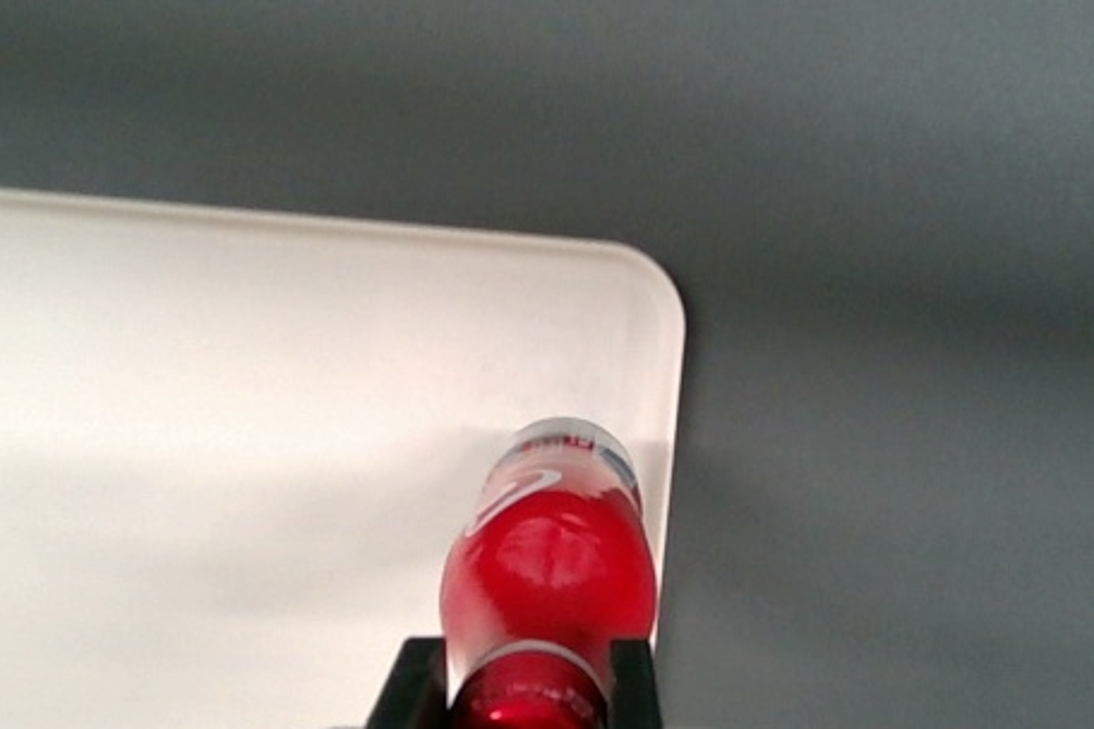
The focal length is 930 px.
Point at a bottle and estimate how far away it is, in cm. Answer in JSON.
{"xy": [548, 569], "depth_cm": 17.3}
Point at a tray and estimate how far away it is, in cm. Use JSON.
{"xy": [142, 466], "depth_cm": 39.0}
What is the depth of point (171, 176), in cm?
38.8
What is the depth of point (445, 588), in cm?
18.5
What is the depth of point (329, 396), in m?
0.390
